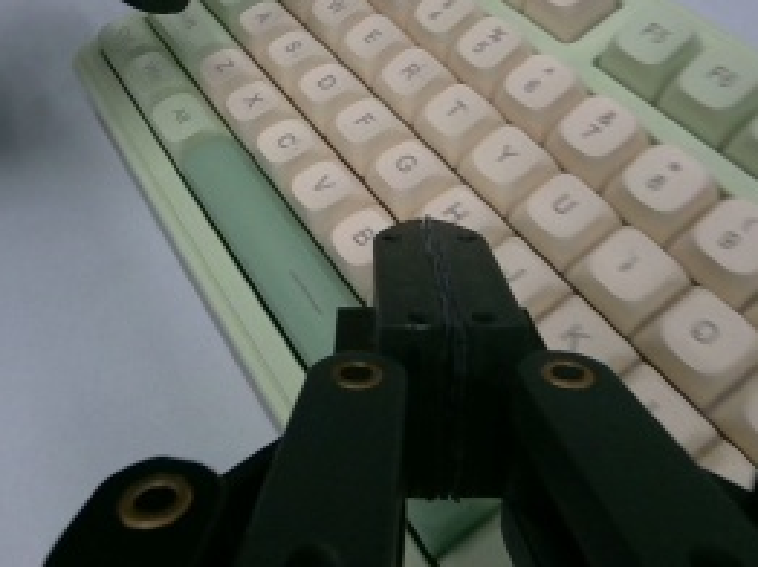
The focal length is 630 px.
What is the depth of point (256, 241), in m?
0.154
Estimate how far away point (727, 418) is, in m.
0.112
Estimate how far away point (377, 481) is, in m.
0.051
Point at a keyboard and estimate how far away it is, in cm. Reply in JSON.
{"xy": [409, 65], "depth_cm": 16.9}
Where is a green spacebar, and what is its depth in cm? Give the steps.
Position in the image: (299, 284)
Opposite edges: (240, 263), (300, 223)
Size in the image = sqrt((300 - 240)^2 + (263 - 223)^2) = 72 px
Physical size ≈ 1.8 cm
Distance = focal length * physical size / size in the image = 630 * 1.8 / 72 = 15.8 cm
